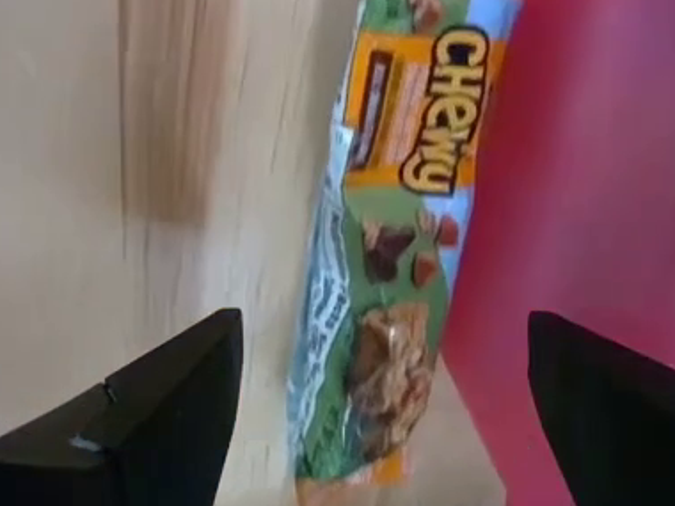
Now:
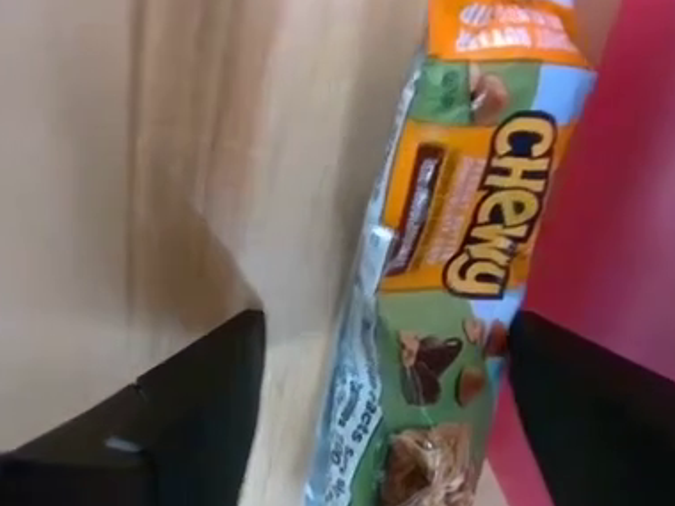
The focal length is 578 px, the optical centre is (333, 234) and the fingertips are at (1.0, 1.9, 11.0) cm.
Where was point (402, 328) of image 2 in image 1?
[364, 216]
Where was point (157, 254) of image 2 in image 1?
[145, 160]
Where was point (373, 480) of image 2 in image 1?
[343, 359]
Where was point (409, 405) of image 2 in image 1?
[371, 285]
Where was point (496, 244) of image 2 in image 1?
[444, 146]
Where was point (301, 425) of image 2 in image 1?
[282, 323]
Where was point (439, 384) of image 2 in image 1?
[397, 265]
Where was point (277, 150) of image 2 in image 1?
[246, 61]
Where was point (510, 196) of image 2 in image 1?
[453, 102]
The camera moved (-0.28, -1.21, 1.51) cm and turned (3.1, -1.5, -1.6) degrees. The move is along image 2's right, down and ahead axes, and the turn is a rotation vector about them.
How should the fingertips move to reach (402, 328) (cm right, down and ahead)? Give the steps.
Same point in image 1: (364, 216)
Lens distortion: small
Without the rotation = (364, 216) rotated by (-3.1, 1.5, 1.6) degrees = (379, 248)
Shift in y = 248 - 328 = -80 px
Pixels from centre = 248 - 234 = 14 px
Depth = (focal length * move down - pixels from centre * move ahead) / shift = (578 * (-1.21) - 14 * 1.51) / (-80) = (-699.38 - 21.14) / (-80) = -720.52 / (-80) = 9.0 cm
Right of the camera = (x - centre x) * depth / focal length = (402 - 333) * 9.0 / 578 = 1.1 cm
Down from the camera = (y - centre y) * depth / focal length = (328 - 234) * 9.0 / 578 = 1.5 cm
Offset = (right, down, depth) - fingertips = (1.1, 1.5, 9.0) - (1.0, 1.9, 11.0) = (0.1, -0.4, -2.0) cm
Between the fingers? maybe
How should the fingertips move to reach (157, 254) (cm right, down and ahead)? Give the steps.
Same point in image 1: (145, 160)
Lens distortion: small
Without the rotation = (145, 160) rotated by (-3.1, 1.5, 1.6) degrees = (164, 187)
Shift in y = 187 - 254 = -67 px
Pixels from centre = 187 - 234 = -47 px
Depth = (focal length * move down - pixels from centre * move ahead) / shift = (578 * (-1.21) - (-47) * 1.51) / (-67) = (-699.38 - (-70.97)) / (-67) = -628.41 / (-67) = 9.4 cm
Right of the camera = (x - centre x) * depth / focal length = (157 - 333) * 9.4 / 578 = -2.9 cm
Down from the camera = (y - centre y) * depth / focal length = (254 - 234) * 9.4 / 578 = 0.3 cm
Offset = (right, down, depth) - fingertips = (-2.9, 0.3, 9.4) - (1.0, 1.9, 11.0) = (-3.9, -1.6, -1.6) cm
Between the fingers? no
